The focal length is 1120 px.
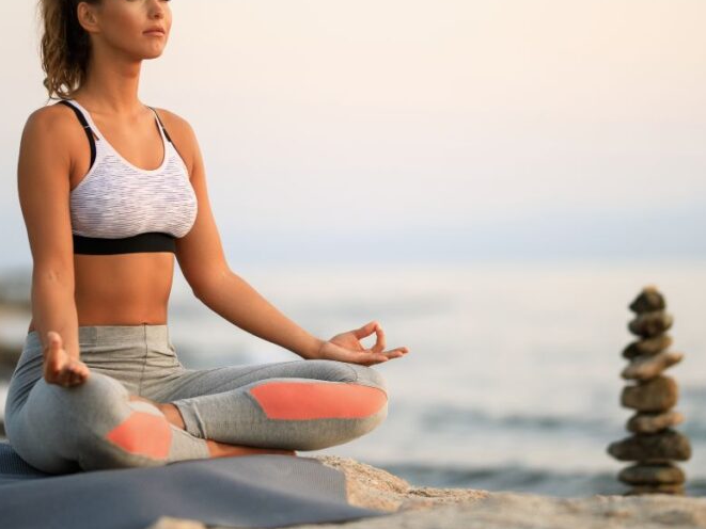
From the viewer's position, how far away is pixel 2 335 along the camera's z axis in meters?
25.0

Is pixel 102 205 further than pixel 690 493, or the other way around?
pixel 690 493

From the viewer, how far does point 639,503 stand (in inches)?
129

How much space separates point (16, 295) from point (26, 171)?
115 feet

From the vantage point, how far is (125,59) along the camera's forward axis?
4153 mm

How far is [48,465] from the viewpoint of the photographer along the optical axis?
3733mm

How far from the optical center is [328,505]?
334 centimetres

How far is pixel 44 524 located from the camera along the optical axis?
3.23 metres

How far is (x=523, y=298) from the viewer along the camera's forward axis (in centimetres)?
3545

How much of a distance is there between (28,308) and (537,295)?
51.5 ft

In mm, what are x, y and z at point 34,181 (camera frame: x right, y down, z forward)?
(-1095, -285, 3851)

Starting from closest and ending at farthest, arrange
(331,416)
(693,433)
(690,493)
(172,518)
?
(172,518)
(331,416)
(690,493)
(693,433)

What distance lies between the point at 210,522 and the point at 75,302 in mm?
1140

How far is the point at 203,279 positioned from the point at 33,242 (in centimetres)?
82

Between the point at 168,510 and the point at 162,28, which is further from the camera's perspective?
the point at 162,28

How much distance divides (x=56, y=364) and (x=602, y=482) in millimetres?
8365

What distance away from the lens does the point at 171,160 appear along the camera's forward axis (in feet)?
13.9

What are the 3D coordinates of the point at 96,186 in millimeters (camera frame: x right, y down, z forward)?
(-905, -278, 3948)

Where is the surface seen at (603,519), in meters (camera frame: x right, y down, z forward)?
(0.70, 0.71, 3.12)

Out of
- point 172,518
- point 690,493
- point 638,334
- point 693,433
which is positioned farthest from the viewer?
point 693,433

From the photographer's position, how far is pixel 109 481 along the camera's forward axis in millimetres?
3339

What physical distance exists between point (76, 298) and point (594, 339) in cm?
1909

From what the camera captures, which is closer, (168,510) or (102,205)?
(168,510)
